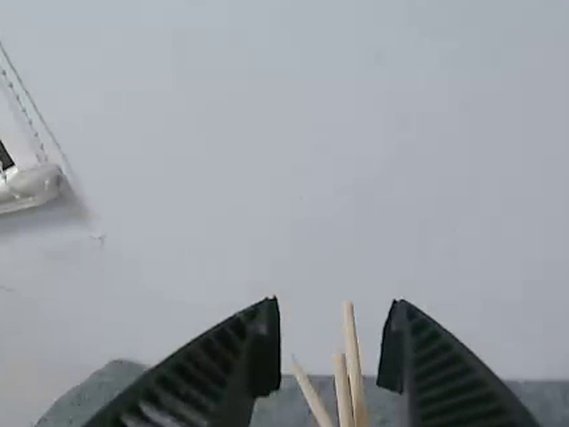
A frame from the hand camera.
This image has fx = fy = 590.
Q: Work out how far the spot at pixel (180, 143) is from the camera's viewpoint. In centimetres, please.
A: Depth: 51.4 cm.
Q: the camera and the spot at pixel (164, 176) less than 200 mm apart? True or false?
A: false
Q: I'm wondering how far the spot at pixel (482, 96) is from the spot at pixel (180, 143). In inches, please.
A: The distance is about 10.2 in.
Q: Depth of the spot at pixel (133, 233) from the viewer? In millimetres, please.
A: About 602 mm.
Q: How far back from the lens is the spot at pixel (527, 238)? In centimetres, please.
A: Its depth is about 41.2 cm.
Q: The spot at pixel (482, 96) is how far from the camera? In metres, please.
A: I'd estimate 0.372 m.
